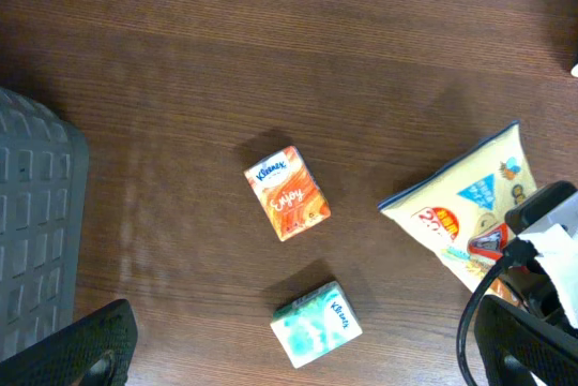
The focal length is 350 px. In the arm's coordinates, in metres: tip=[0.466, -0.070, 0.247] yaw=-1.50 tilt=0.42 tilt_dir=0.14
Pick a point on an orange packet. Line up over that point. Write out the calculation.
Orange packet: pixel (284, 187)
Going straight down, the gripper lands at: (314, 221)
Error right in the picture ≈ -0.029 m
Error up in the picture ≈ 0.031 m
Picture right, in the arm's axes = (cos(yaw), sin(yaw)) = (cos(-1.50), sin(-1.50)) = (0.071, -0.997)
Picture up, in the arm's axes = (-sin(yaw), cos(yaw)) = (0.997, 0.071)
Move = error right · picture right + error up · picture up = -0.029 · (0.071, -0.997) + 0.031 · (0.997, 0.071) = (0.029, 0.031) m
New position = tip + move = (0.466, -0.070) + (0.029, 0.031) = (0.495, -0.039) m
Length of the move = √(0.029² + 0.031²) = 0.042 m
Lined up already (within 0.02 m)? 0.042 ≥ 0.02, so no
